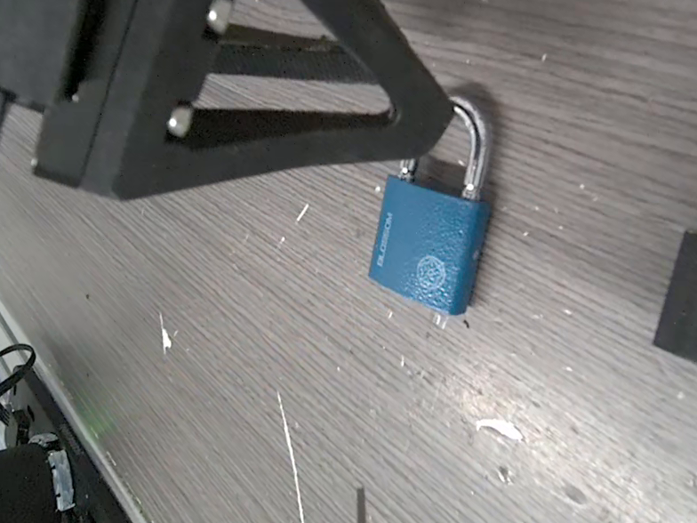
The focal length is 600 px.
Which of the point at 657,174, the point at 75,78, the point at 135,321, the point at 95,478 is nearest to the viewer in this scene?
the point at 75,78

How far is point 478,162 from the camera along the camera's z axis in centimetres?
18.2

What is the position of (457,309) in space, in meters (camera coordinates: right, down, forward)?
(0.034, 0.014, 0.187)

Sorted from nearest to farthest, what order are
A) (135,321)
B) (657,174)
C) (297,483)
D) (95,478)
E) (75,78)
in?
1. (75,78)
2. (657,174)
3. (297,483)
4. (135,321)
5. (95,478)

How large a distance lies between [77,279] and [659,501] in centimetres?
36.8

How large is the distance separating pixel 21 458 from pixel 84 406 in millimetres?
45

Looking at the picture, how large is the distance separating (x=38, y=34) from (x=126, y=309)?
0.931 ft

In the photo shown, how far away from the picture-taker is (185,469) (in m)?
0.321

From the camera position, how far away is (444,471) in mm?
205

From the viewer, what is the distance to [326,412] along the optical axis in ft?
0.801

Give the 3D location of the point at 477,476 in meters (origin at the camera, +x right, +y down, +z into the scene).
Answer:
(0.042, 0.065, 0.195)

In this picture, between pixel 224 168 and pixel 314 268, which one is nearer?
pixel 224 168

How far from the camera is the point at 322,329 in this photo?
0.803ft

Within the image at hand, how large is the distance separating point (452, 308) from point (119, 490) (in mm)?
279

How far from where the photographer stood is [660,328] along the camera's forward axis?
14.4 cm

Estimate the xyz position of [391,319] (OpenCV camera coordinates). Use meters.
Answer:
(0.016, 0.020, 0.220)

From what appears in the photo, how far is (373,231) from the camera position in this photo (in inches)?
8.83

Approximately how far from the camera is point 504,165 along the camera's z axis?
18.5cm

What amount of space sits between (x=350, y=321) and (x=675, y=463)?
0.119 meters

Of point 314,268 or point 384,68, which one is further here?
point 314,268

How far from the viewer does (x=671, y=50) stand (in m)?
0.149

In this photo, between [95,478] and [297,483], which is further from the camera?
[95,478]

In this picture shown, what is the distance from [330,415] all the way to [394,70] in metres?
0.150
